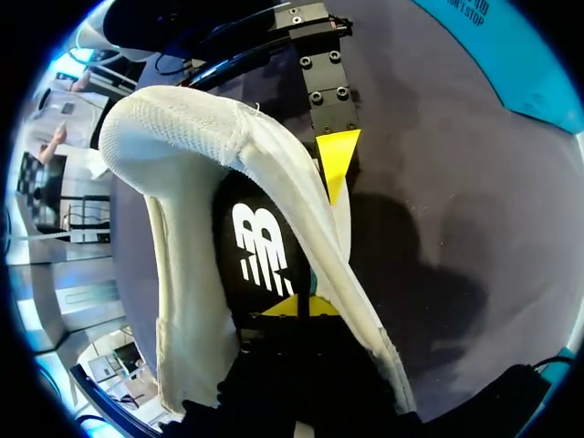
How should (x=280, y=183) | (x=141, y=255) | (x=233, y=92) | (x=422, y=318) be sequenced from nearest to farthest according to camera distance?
(x=280, y=183) → (x=422, y=318) → (x=233, y=92) → (x=141, y=255)

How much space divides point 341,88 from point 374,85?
8.3 cm

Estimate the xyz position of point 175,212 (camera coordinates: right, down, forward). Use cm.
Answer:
(-5.6, -0.5, 7.0)

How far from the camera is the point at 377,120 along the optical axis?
0.391 feet

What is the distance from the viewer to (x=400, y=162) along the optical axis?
0.380ft

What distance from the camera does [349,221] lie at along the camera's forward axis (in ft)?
0.401

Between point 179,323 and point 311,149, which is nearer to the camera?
point 179,323

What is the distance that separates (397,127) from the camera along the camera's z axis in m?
0.115

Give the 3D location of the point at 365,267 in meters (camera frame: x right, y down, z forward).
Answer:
(0.041, 0.029, 0.123)

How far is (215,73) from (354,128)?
0.093 m

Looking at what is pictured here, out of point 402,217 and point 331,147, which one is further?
point 402,217

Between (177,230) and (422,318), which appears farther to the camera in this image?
(422,318)

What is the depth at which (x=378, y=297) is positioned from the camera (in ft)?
0.393

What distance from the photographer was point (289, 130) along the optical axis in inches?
5.39

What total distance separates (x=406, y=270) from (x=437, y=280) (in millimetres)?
27

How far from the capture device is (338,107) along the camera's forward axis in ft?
0.233

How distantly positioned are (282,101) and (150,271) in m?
0.256

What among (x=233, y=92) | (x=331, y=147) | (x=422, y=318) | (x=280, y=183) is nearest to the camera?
(x=280, y=183)

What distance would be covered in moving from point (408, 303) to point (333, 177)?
10.2 centimetres

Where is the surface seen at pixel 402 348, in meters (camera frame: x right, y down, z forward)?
(0.076, 0.096, 0.113)

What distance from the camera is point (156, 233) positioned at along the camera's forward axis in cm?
6.5

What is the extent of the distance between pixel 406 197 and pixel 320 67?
95 mm

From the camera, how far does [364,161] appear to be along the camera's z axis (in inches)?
4.83
